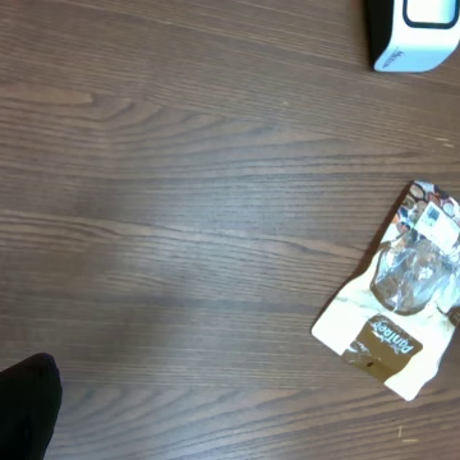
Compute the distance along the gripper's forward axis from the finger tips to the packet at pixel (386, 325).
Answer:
31.6 cm
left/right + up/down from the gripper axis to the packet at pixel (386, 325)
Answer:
13.4 cm right, 24.0 cm down
